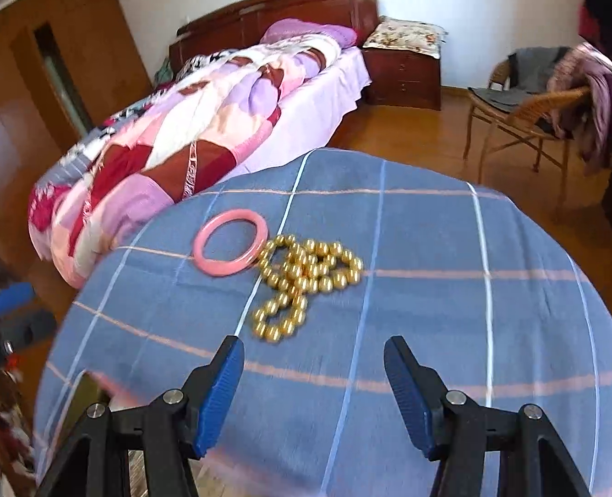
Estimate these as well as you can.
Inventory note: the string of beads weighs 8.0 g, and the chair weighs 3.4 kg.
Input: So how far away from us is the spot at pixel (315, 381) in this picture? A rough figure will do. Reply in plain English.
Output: The camera sees the spot at pixel (315, 381) at a depth of 17 cm.
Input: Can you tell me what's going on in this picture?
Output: A robot gripper is poised over a table covered with a blue checked cloth holding a pink ring and a string of gold beads, with a bed and a wicker-style chair in the room behind.
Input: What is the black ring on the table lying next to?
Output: The ring is pink; it's beside gold beads.
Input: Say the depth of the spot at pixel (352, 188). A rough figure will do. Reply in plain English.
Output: The distance from the camera to the spot at pixel (352, 188) is 28 cm.
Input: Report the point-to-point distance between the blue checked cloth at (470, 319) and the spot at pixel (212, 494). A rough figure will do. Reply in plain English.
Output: The Euclidean distance from the blue checked cloth at (470, 319) to the spot at pixel (212, 494) measures 21 cm.
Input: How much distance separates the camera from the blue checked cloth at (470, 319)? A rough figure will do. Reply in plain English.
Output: From the viewpoint of this photo, the blue checked cloth at (470, 319) is 17 cm away.
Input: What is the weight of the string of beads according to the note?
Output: 8.0 g
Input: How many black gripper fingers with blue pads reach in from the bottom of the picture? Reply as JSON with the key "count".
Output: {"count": 2}
